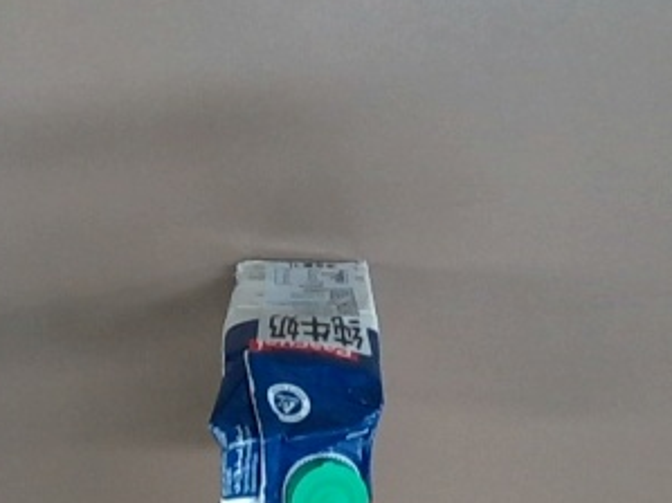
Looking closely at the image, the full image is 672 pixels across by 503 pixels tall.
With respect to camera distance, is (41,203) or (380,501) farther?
(380,501)

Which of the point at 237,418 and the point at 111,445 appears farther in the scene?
the point at 111,445

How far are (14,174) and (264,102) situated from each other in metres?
0.149

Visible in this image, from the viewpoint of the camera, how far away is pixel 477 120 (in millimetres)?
489

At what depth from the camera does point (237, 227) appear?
50.0 centimetres

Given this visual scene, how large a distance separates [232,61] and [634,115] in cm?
22.2

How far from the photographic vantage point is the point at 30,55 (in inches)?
18.48

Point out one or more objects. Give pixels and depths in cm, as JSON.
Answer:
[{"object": "milk", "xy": [297, 445], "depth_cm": 32.7}]

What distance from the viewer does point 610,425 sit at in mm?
542

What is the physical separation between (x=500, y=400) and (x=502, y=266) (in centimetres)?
8.5

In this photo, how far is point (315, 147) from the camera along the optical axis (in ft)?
1.608

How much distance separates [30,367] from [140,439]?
0.081m

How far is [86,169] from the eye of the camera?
0.487 meters

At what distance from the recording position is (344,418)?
333 mm

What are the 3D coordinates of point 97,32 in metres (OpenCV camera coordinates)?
(-0.130, -0.119, 0.468)

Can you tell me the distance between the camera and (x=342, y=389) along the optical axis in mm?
344

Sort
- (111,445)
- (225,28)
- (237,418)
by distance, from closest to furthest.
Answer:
1. (237,418)
2. (225,28)
3. (111,445)

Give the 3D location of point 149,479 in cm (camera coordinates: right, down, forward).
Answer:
(-11.9, 14.5, 54.0)
